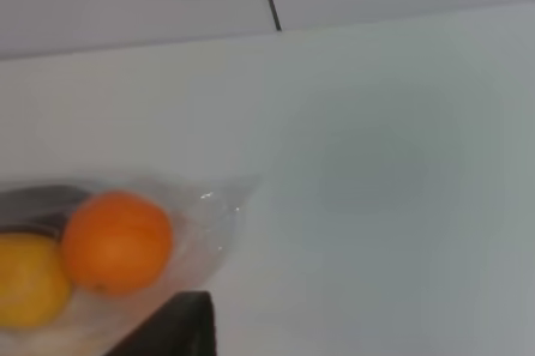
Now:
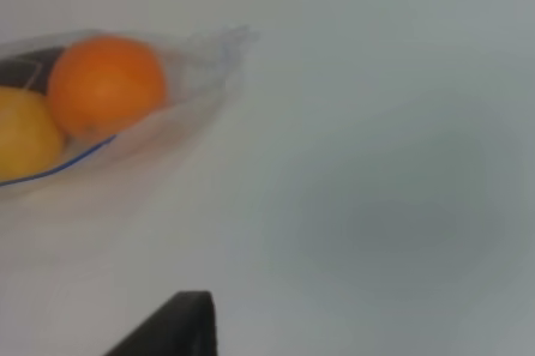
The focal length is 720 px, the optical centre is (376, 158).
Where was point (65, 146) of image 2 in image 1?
[73, 293]
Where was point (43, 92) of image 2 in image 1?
[58, 241]
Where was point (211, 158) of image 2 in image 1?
hidden
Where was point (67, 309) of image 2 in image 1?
out of view
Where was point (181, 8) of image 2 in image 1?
[186, 139]
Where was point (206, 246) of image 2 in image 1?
out of view
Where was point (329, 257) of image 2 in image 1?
out of view
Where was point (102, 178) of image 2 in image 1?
[107, 325]
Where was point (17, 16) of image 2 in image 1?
[24, 128]
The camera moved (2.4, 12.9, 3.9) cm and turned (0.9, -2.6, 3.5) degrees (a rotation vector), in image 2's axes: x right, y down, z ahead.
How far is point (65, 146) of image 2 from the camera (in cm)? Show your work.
Match in image 1: (73, 293)
Lens distortion: small
Corrected for the turn = (73, 293) rotated by (-0.9, 2.6, -3.5) degrees = (119, 319)
Shift in y = 319 - 146 = 173 px
Pixels from centre = 319 - 158 = 161 px
Depth = (focal length * move down - pixels from centre * move ahead) / shift = (720 * 12.9 - 161 * 3.9) / 173 = (9288 - 627.9) / 173 = 8660.1 / 173 = 50.1 cm
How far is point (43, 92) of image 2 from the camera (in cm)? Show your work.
Match in image 1: (58, 241)
Lens distortion: small
Corrected for the turn = (58, 241) rotated by (-0.9, 2.6, -3.5) degrees = (102, 269)
Shift in y = 269 - 92 = 177 px
Pixels from centre = 269 - 158 = 111 px
Depth = (focal length * move down - pixels from centre * move ahead) / shift = (720 * 12.9 - 111 * 3.9) / 177 = (9288 - 432.9) / 177 = 8855.1 / 177 = 50.0 cm
